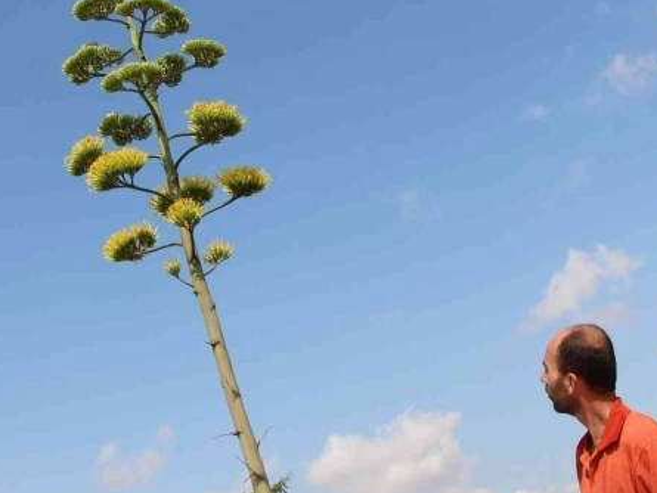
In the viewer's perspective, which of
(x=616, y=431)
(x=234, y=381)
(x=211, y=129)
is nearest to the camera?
(x=616, y=431)

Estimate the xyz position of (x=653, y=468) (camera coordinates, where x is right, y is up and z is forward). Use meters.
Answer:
(0.98, -0.67, 2.29)

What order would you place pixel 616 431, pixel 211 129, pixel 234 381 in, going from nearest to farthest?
1. pixel 616 431
2. pixel 234 381
3. pixel 211 129

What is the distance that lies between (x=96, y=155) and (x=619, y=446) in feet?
13.8

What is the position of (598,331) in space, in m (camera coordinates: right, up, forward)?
(0.91, -0.29, 2.57)

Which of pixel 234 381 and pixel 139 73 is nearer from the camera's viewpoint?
pixel 234 381

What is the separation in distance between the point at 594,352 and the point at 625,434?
0.92 ft

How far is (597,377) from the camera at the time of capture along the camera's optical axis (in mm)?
2556

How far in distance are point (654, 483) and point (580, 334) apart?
0.53 m

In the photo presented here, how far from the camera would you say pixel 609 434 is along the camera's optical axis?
8.13 ft

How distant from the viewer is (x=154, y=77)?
18.4 ft

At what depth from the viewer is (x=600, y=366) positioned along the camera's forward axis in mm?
2542

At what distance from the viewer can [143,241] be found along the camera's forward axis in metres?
5.04

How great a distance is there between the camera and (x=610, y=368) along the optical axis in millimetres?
2546

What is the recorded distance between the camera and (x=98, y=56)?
5829 millimetres

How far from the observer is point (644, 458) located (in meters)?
2.32

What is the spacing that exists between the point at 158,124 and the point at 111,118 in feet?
1.89

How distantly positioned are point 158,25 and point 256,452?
361 cm

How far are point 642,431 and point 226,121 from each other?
369cm

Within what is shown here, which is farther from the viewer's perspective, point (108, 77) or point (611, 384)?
point (108, 77)

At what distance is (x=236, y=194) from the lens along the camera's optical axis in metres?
5.29

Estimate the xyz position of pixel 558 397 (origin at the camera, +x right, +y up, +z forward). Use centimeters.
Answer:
(79, -52, 263)

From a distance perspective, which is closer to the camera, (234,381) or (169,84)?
(234,381)
